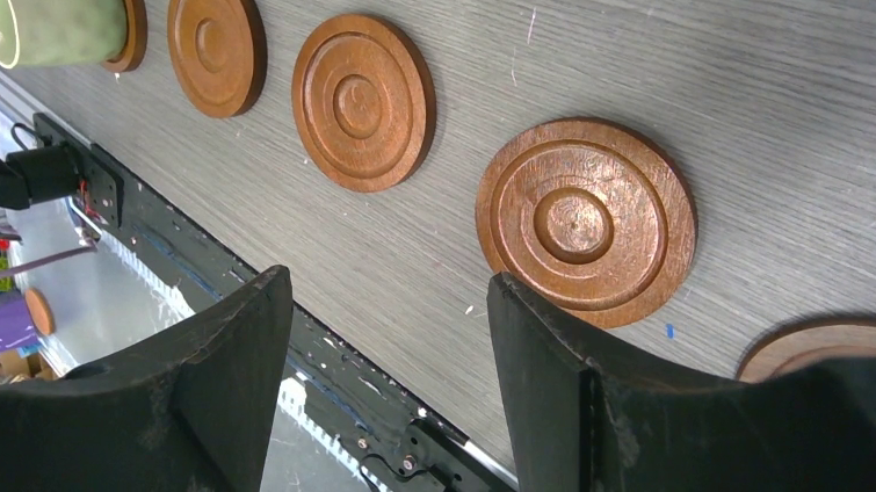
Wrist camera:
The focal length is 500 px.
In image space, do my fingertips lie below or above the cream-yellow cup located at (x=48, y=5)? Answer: The fingertips appear below the cream-yellow cup located at (x=48, y=5) in the picture.
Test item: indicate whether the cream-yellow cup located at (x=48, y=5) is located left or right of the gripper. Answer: My answer: left.
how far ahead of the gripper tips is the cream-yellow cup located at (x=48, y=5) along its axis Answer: 29.5 cm more.
